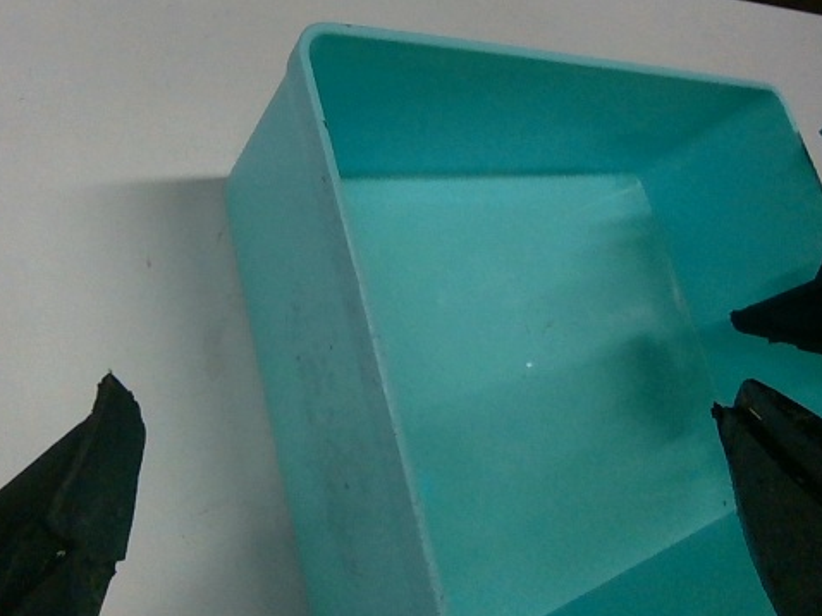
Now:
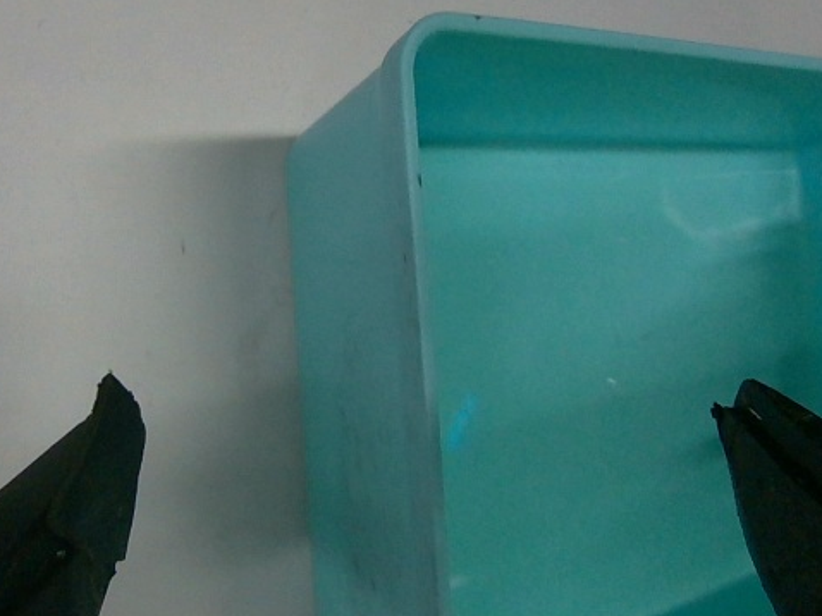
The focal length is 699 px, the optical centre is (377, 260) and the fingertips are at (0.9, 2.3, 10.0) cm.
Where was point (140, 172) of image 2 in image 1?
[105, 207]
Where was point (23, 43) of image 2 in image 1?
[4, 113]
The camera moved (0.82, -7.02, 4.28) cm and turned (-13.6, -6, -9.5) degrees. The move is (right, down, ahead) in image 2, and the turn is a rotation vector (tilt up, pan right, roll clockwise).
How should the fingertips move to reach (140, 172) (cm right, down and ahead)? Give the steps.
Match in image 1: (105, 207)
Lens distortion: small
With the camera's turn undone = (105, 207) rotated by (13.6, 6, 9.5) degrees = (200, -1)
Disparity in y = -1 - 172 = -173 px
Pixels from centre = -1 - 260 = -261 px
Depth = (focal length * move down - pixels from centre * move ahead) / disparity = (699 * (-7.02) - (-261) * 4.28) / (-173) = (-4906.98 - (-1117.08)) / (-173) = -3789.9 / (-173) = 21.9 cm
Right of the camera = (x - centre x) * depth / focal length = (140 - 377) * 21.9 / 699 = -7.4 cm
Down from the camera = (y - centre y) * depth / focal length = (172 - 260) * 21.9 / 699 = -2.8 cm
From the fingertips = (right, down, depth) - fingertips = (-7.4, -2.8, 21.9) - (0.9, 2.3, 10.0) = (-8.3, -5.1, 11.9) cm
Would the fingertips close on that exact spot? no
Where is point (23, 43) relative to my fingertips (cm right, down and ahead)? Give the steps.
Match in image 1: (4, 113)
Lens distortion: small
With the camera's turn undone = (4, 113) rotated by (13.6, 6, 9.5) degrees = (108, -119)
Disparity in y = -119 - 43 = -162 px
Pixels from centre = -119 - 260 = -379 px
Depth = (focal length * move down - pixels from centre * move ahead) / disparity = (699 * (-7.02) - (-379) * 4.28) / (-162) = (-4906.98 - (-1622.12)) / (-162) = -3284.86 / (-162) = 20.3 cm
Right of the camera ≈ -10.4 cm
Down from the camera ≈ -6.4 cm
From the fingertips = (right, down, depth) - fingertips = (-10.4, -6.4, 20.3) - (0.9, 2.3, 10.0) = (-11.3, -8.7, 10.3) cm
Would the fingertips close on that exact spot? no
